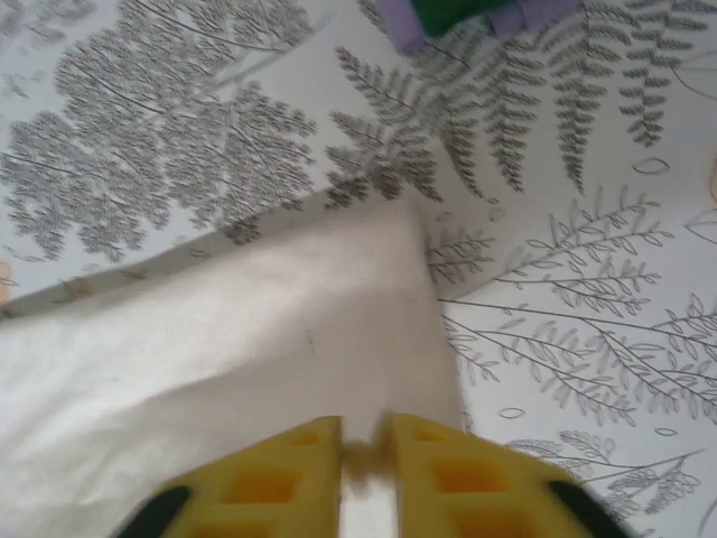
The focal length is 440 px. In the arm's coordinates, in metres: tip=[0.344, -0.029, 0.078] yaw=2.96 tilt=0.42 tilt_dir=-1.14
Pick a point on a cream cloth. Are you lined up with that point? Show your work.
Cream cloth: pixel (140, 381)
Spot straight below the gripper: (407, 356)
Error right in the image ~ -0.106 m
Error up in the image ~ -0.015 m
Image right, in the arm's axes = (cos(yaw), sin(yaw)) = (cos(2.96), sin(2.96)) = (-0.984, 0.181)
Image up, in the arm's axes = (-sin(yaw), cos(yaw)) = (-0.181, -0.984)
Move = error right * image right + error up * image up = -0.106 * (-0.984, 0.181) + (-0.015) * (-0.181, -0.984) = (0.107, -0.004) m
New position = tip + move = (0.344, -0.029) + (0.107, -0.004) = (0.451, -0.033) m
Distance to move = sqrt(0.107**2 + (-0.004)**2) = 0.107 m
Lined up (within 0.02 m)? 0.107 >= 0.02, so no
